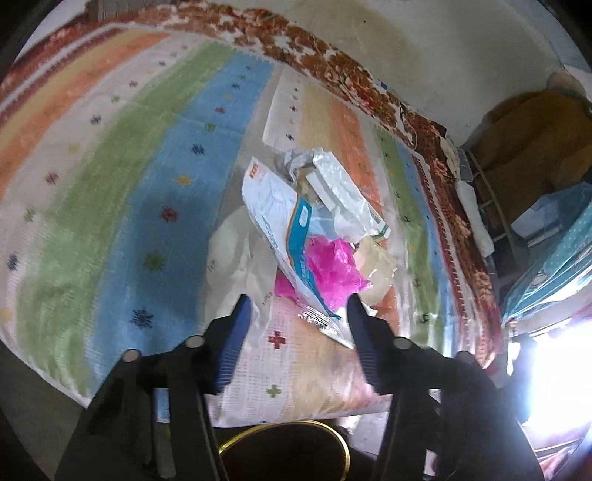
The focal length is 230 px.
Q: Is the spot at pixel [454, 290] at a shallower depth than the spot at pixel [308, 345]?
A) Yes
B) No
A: B) No
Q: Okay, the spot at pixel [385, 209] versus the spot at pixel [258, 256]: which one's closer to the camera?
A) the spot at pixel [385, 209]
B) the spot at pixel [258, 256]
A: B) the spot at pixel [258, 256]
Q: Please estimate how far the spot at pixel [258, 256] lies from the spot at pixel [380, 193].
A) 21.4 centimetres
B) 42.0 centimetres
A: B) 42.0 centimetres
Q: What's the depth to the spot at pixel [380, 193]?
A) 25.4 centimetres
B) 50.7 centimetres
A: B) 50.7 centimetres
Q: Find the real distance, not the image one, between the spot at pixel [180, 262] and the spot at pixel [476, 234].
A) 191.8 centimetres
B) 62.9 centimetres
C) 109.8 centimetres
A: C) 109.8 centimetres
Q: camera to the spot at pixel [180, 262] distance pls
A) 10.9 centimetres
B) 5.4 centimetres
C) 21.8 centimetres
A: C) 21.8 centimetres
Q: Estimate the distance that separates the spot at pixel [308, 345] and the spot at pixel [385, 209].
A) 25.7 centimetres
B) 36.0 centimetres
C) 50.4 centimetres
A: B) 36.0 centimetres
